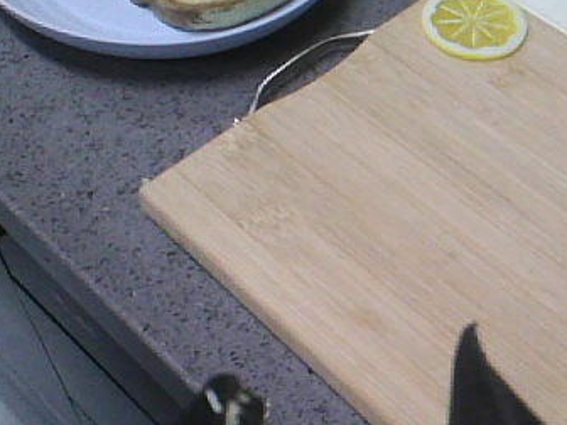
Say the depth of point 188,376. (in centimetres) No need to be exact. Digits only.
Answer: 35
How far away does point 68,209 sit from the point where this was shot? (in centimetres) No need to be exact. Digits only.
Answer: 40
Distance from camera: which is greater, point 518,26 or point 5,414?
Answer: point 5,414
